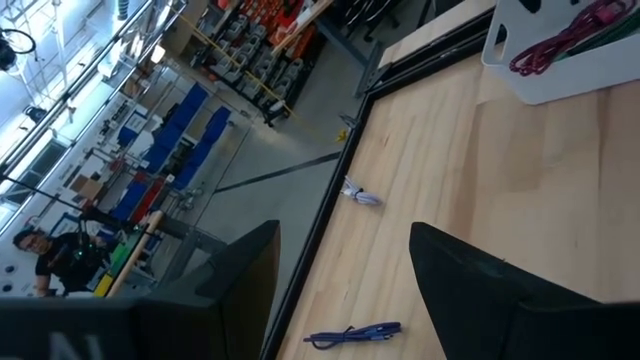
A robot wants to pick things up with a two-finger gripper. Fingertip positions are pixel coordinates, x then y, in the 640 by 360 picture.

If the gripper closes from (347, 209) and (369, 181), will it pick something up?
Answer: Yes

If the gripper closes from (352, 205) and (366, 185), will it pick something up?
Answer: Yes

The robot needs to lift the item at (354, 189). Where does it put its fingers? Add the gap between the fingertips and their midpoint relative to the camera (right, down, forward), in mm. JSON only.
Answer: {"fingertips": [[352, 205], [367, 185]], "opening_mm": 43, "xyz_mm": [64, 22, 549]}

